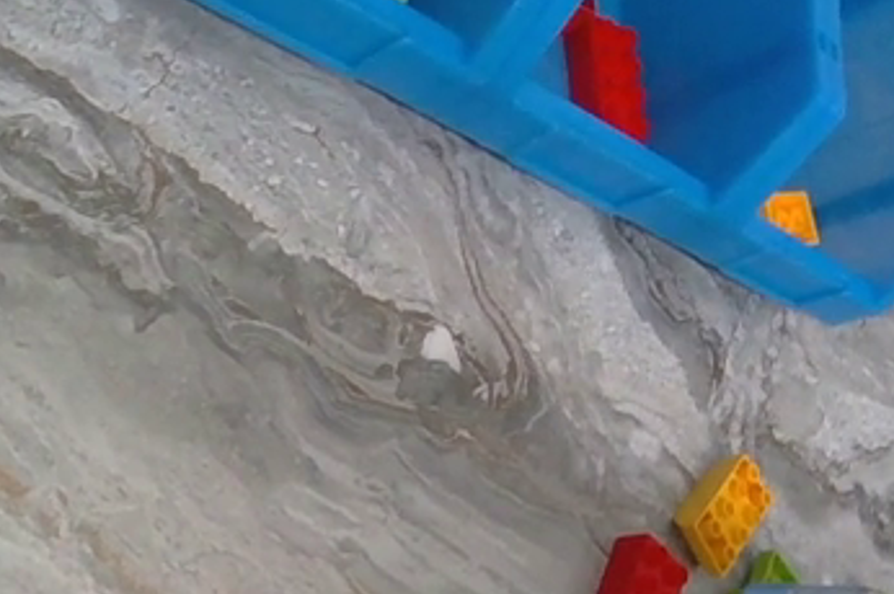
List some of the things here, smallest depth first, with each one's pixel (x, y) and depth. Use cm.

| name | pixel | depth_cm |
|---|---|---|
| orange toy brick | [724, 510] | 49.7 |
| orange toy brick | [791, 213] | 57.8 |

